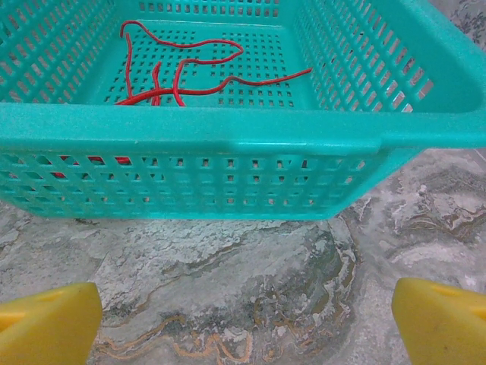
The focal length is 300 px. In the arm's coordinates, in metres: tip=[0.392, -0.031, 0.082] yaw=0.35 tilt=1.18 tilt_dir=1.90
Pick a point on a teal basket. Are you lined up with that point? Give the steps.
Teal basket: pixel (294, 148)
Going straight down, the gripper lands at: (240, 349)
Offset right in the picture ≈ 0.011 m
Offset up in the picture ≈ 0.026 m
Picture right, in the arm's axes = (cos(yaw), sin(yaw)) = (cos(0.35), sin(0.35)) = (0.939, 0.343)
Picture up, in the arm's axes = (-sin(yaw), cos(yaw)) = (-0.343, 0.939)
Move = offset right × picture right + offset up × picture up = 0.011 × (0.939, 0.343) + 0.026 × (-0.343, 0.939) = (0.001, 0.028) m
Target = tip + move = (0.392, -0.031) + (0.001, 0.028) = (0.393, -0.003) m
Length of the move = √(0.001² + 0.028²) = 0.028 m
Lined up (within 0.02 m)? 0.028 ≥ 0.02, so no
